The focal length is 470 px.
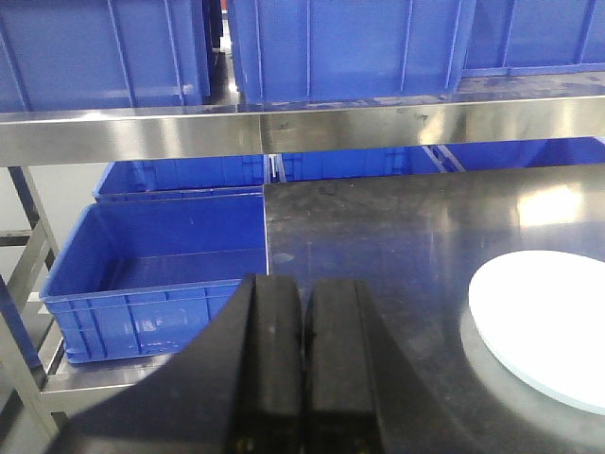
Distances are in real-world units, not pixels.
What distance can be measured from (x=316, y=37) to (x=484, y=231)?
0.323 metres

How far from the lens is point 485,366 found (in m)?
0.377

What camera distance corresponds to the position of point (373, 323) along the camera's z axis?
0.095 metres

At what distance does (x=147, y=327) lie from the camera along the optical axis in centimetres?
88.2

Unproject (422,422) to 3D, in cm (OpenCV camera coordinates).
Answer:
(1.9, 3.1, 6.7)

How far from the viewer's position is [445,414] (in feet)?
0.229

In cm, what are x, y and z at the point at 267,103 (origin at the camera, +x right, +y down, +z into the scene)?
(-3.2, -14.1, 63.6)

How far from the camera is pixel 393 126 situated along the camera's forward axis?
0.616 metres

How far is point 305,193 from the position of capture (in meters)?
0.623

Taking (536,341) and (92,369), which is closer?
(536,341)

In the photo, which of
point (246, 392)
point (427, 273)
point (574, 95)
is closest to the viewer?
point (246, 392)

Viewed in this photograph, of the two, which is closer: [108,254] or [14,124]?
[14,124]

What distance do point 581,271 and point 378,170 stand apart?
898 mm

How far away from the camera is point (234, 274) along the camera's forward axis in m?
1.135

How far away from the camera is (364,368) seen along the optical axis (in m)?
0.080

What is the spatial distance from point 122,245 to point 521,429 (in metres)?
1.041

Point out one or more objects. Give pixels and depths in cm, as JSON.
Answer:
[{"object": "shelf", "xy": [285, 128], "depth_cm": 60.7}, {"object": "table", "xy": [378, 228], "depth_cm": 54.6}]

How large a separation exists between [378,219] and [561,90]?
13.36 inches
